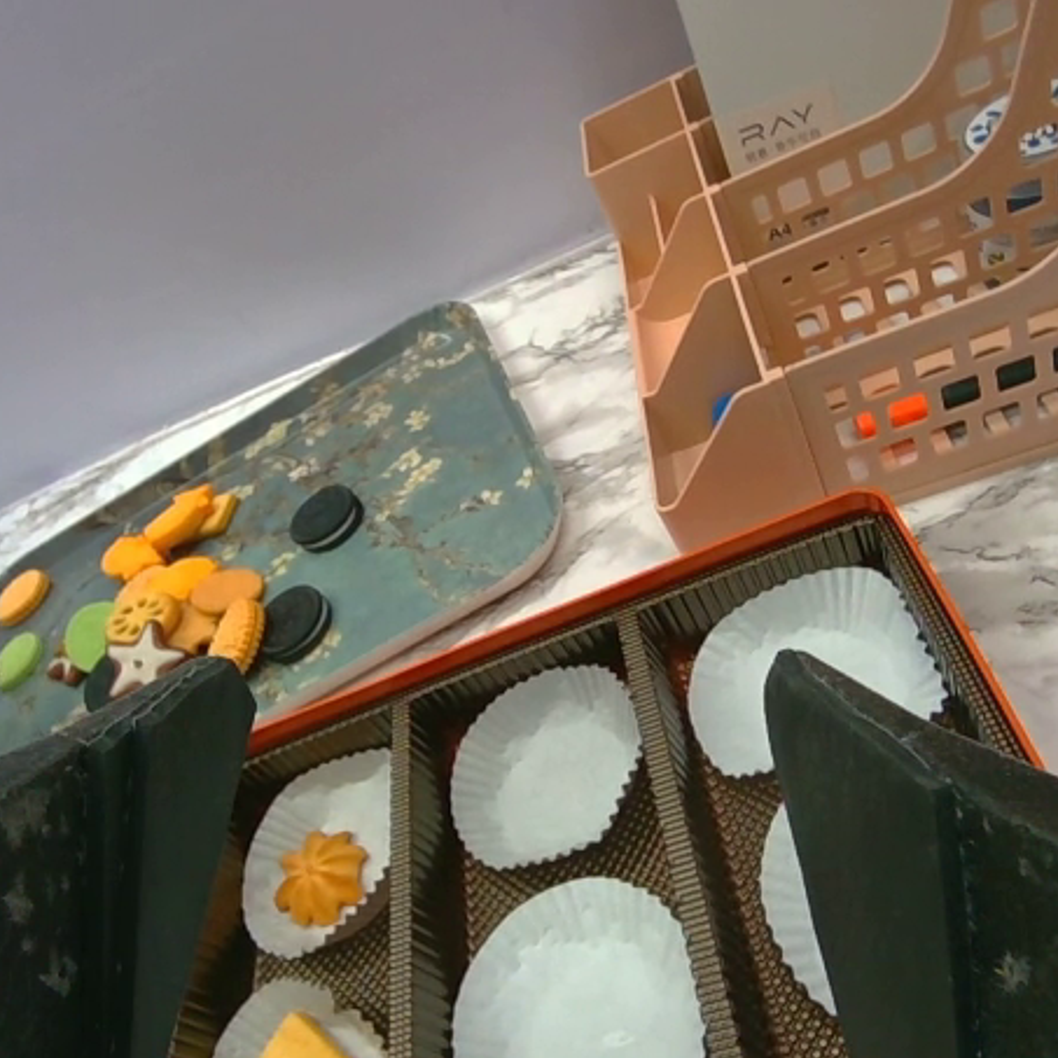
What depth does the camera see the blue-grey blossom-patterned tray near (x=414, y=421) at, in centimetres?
61.1

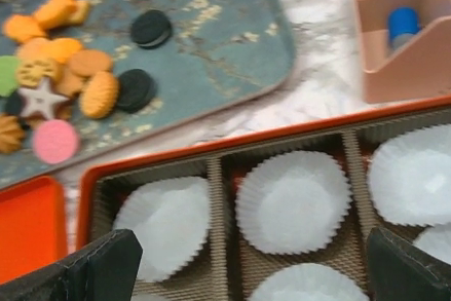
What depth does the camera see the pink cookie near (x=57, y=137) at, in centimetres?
39.0

